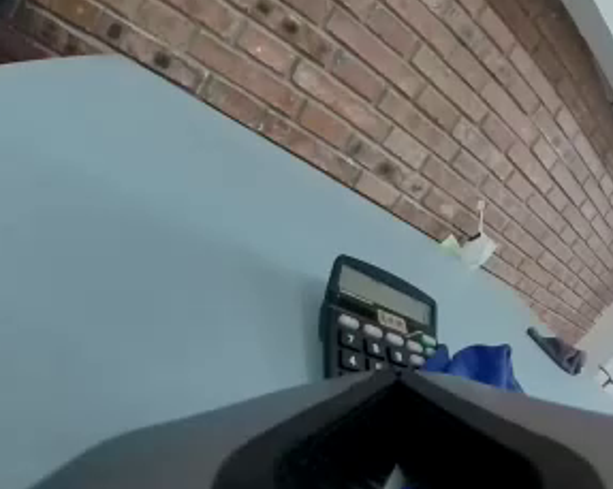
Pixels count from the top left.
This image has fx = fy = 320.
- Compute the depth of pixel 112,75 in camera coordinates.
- 430 mm
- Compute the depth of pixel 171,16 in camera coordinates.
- 507 mm
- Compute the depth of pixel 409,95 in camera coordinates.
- 611 mm
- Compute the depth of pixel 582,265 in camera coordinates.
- 962 mm
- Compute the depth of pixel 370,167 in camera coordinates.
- 689 mm
